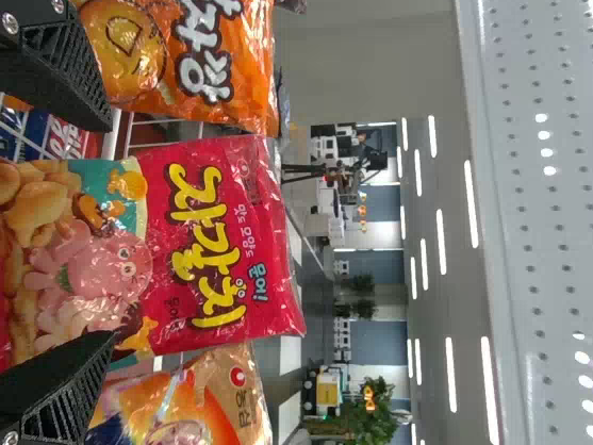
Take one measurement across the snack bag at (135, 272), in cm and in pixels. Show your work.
Real size ≈ 13.9 cm
Endpoints: (121, 161), (146, 354)
Size in pixels = sqrt((146 - 121)^2 + (354 - 161)^2) = 195 px
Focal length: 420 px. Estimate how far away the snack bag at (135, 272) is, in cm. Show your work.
Distance = focal length * real size / size in pixels = 420 * 13.9 / 195 = 29.9 cm
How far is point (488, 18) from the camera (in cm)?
38.3
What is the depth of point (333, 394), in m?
6.63
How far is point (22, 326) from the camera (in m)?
0.27
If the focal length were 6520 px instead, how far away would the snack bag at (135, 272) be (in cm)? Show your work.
Distance = focal length * real size / size in pixels = 6520 * 13.9 / 195 = 464.8 cm
